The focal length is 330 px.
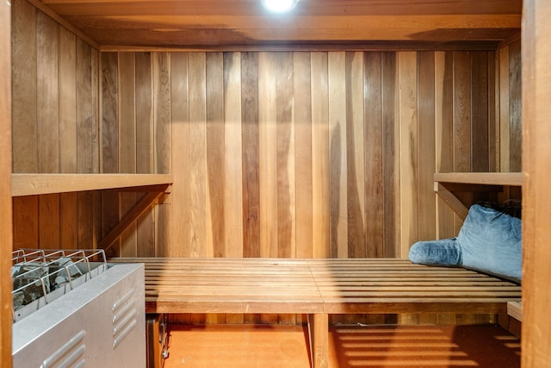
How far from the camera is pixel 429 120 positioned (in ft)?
5.81

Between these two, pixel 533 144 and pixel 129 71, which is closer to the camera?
pixel 533 144

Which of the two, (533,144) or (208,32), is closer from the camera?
(533,144)

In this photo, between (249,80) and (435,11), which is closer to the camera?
(435,11)

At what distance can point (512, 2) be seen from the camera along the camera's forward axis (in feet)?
4.44

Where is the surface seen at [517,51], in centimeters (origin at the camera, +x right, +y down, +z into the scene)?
(120, -66, 164)

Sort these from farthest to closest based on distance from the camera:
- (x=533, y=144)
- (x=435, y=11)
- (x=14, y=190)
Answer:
1. (x=435, y=11)
2. (x=14, y=190)
3. (x=533, y=144)

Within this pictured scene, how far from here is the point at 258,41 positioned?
1.70 m

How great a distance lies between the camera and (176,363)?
1.49m

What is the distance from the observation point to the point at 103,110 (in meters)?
1.78

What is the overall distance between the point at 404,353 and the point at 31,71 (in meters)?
2.02

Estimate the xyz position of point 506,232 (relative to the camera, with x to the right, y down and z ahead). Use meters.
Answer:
(1.03, 0.22, 1.47)

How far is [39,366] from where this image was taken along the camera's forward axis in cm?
59

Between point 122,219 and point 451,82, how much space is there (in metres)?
1.92

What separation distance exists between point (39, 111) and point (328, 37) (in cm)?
134

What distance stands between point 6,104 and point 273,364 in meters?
1.43

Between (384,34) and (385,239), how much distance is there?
1.05 meters

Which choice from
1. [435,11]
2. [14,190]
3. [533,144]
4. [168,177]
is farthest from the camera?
[168,177]

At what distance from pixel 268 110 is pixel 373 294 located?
104 cm

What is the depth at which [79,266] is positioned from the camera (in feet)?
3.40

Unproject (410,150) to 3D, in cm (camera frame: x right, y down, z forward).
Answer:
(72, -18, 177)

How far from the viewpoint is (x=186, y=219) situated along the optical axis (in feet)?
5.91

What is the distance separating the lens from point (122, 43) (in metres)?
1.72
